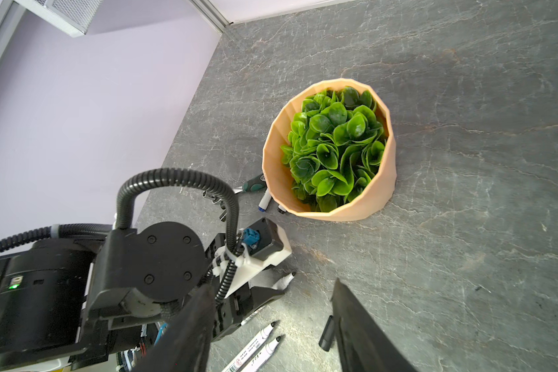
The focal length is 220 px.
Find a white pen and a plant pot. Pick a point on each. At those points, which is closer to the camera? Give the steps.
White pen: at (261, 336), depth ≈ 31.8 cm
Plant pot: at (274, 142), depth ≈ 27.2 cm
Depths: 27.2 < 31.8
Closer to the camera: plant pot
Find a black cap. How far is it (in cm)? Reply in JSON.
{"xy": [327, 337], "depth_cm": 27.2}
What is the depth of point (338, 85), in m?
0.23
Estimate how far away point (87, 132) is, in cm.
57.9
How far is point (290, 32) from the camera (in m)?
0.50
